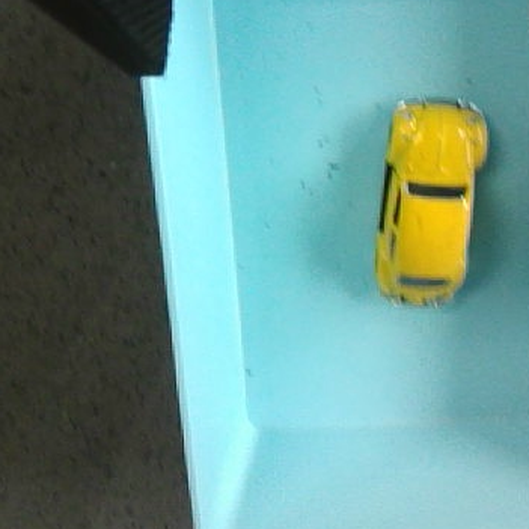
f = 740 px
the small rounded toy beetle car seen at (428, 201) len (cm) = 10.2
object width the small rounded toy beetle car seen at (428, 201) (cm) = 4.2
